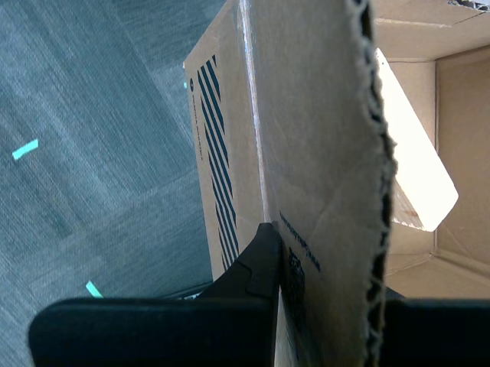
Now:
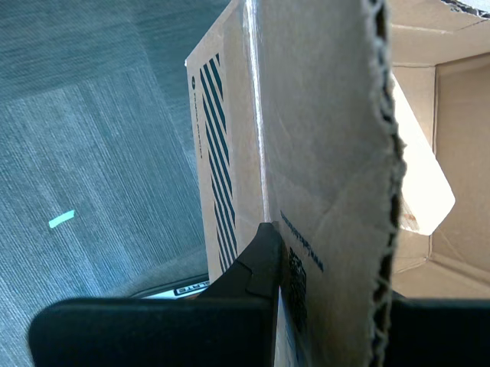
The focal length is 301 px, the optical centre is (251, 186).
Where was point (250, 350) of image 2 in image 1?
on the gripper
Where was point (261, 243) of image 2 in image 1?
on the gripper
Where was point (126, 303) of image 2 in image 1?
on the gripper
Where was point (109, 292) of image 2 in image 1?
[91, 231]
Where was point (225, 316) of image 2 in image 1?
on the gripper
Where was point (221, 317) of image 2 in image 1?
on the gripper
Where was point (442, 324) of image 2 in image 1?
on the gripper
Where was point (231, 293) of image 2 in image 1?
on the gripper
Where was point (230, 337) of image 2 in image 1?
on the gripper
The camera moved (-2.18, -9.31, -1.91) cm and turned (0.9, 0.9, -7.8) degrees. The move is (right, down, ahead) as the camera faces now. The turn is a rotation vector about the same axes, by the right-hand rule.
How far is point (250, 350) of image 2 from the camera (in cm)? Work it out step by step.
In image 1: it moves with the camera, so can't triangulate
Estimated depth ≈ 3.5 cm
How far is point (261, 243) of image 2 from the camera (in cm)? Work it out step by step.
In image 1: it moves with the camera, so can't triangulate
Estimated depth ≈ 8.4 cm
